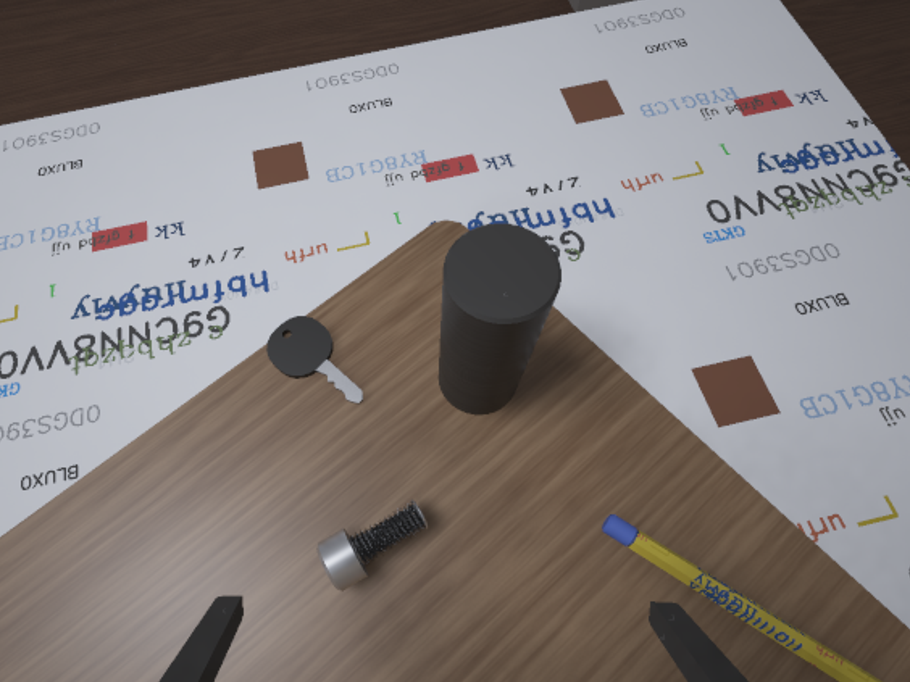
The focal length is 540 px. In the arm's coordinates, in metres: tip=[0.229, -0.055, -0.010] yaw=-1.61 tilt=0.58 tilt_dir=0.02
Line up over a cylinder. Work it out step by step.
Cylinder: at (492, 313)
Spot straight below the gripper: (440, 602)
Offset right in the image ≈ 0.013 m
Offset up in the image ≈ 0.073 m
Image right, in the arm's axes = (cos(yaw), sin(yaw)) = (cos(-1.61), sin(-1.61)) = (-0.039, -0.999)
Image up, in the arm's axes = (-sin(yaw), cos(yaw)) = (0.999, -0.039)
Move = offset right × image right + offset up × image up = 0.013 × (-0.039, -0.999) + 0.073 × (0.999, -0.039) = (0.072, -0.016) m
Goal = tip + move = (0.229, -0.055) + (0.072, -0.016) = (0.301, -0.071) m
Distance to move = √(0.072² + (-0.016)²) = 0.074 m
Lined up before moving (within 0.02 m)? 0.074 ≥ 0.02, so no
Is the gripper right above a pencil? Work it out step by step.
Pencil: at (757, 616)
Spot straight below the gripper: (440, 602)
Offset right in the image ≈ 0.105 m
Offset up in the image ≈ -0.003 m
Image right, in the arm's axes = (cos(yaw), sin(yaw)) = (cos(-1.61), sin(-1.61)) = (-0.039, -0.999)
Image up, in the arm's axes = (-sin(yaw), cos(yaw)) = (0.999, -0.039)
Move = offset right × image right + offset up × image up = 0.105 × (-0.039, -0.999) + (-0.003) × (0.999, -0.039) = (-0.007, -0.105) m
Goal = tip + move = (0.229, -0.055) + (-0.007, -0.105) = (0.222, -0.160) m
Distance to move = √((-0.007)² + (-0.105)²) = 0.105 m
Lined up (within 0.02 m)? 0.105 ≥ 0.02, so no
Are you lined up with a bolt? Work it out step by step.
Bolt: at (354, 550)
Spot straight below the gripper: (440, 602)
Offset right in the image ≈ -0.030 m
Offset up in the image ≈ 0.017 m
Image right, in the arm's axes = (cos(yaw), sin(yaw)) = (cos(-1.61), sin(-1.61)) = (-0.039, -0.999)
Image up, in the arm's axes = (-sin(yaw), cos(yaw)) = (0.999, -0.039)
Move = offset right × image right + offset up × image up = -0.030 × (-0.039, -0.999) + 0.017 × (0.999, -0.039) = (0.018, 0.029) m
Goal = tip + move = (0.229, -0.055) + (0.018, 0.029) = (0.247, -0.026) m
Distance to move = √(0.018² + 0.029²) = 0.034 m
Lined up (within 0.02 m)? 0.034 ≥ 0.02, so no
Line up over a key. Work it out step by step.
Key: at (308, 353)
Spot straight below the gripper: (440, 602)
Offset right in the image ≈ -0.055 m
Offset up in the image ≈ 0.097 m
Image right, in the arm's axes = (cos(yaw), sin(yaw)) = (cos(-1.61), sin(-1.61)) = (-0.039, -0.999)
Image up, in the arm's axes = (-sin(yaw), cos(yaw)) = (0.999, -0.039)
Move = offset right × image right + offset up × image up = -0.055 × (-0.039, -0.999) + 0.097 × (0.999, -0.039) = (0.099, 0.051) m
Goal = tip + move = (0.229, -0.055) + (0.099, 0.051) = (0.328, -0.004) m
Distance to move = √(0.099² + 0.051²) = 0.111 m
Lined up before moving (within 0.02 m)? 0.111 ≥ 0.02, so no
